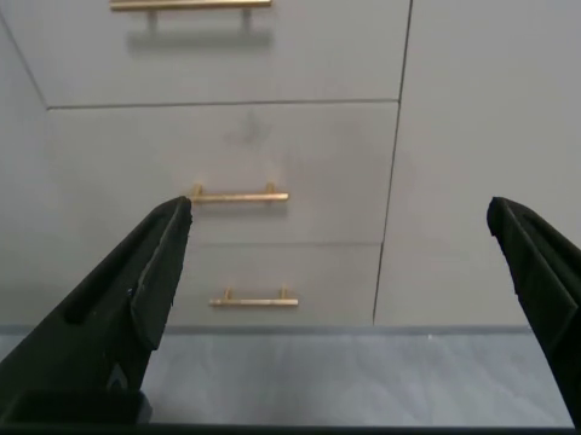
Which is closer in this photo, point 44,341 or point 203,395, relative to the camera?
point 44,341

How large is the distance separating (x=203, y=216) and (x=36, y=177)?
23.0 cm

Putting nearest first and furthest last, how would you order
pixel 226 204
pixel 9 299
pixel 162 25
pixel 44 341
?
pixel 44 341 < pixel 162 25 < pixel 226 204 < pixel 9 299

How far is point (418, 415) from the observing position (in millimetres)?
701

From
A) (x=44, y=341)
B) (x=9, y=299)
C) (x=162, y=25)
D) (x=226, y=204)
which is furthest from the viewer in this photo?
(x=9, y=299)

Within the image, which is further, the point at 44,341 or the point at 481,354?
the point at 481,354

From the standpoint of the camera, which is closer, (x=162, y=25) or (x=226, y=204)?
(x=162, y=25)

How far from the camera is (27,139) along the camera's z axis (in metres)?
0.521

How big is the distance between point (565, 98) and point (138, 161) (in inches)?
21.15

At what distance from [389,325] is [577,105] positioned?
0.515 meters

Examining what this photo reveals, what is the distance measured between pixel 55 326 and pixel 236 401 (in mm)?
759

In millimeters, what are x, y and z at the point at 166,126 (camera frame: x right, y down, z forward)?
(-151, -112, 494)

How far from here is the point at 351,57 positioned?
42.9cm

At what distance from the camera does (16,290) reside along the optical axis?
77.6cm

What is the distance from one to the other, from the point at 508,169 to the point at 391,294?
31.2 cm

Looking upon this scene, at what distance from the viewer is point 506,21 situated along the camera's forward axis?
1.304 ft

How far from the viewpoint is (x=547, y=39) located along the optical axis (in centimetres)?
40.7

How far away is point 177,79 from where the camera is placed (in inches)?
17.82

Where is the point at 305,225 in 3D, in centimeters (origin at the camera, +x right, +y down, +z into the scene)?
(2.4, 1.1, 60.5)

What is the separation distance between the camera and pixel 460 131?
0.487 m

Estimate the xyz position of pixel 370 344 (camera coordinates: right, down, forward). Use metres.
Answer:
(0.163, 0.258, 0.797)

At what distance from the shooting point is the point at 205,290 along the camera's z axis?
29.27 inches

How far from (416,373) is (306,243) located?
14.03 inches
